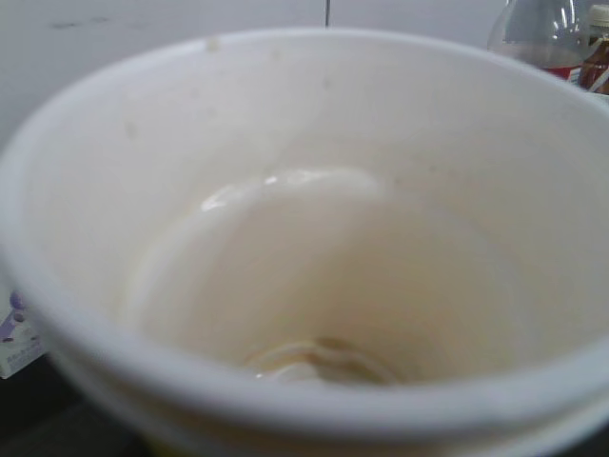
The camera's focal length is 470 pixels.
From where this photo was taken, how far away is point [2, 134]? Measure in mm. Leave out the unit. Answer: 332
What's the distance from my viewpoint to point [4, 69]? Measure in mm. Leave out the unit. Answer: 318
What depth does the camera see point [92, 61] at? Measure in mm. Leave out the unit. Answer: 355
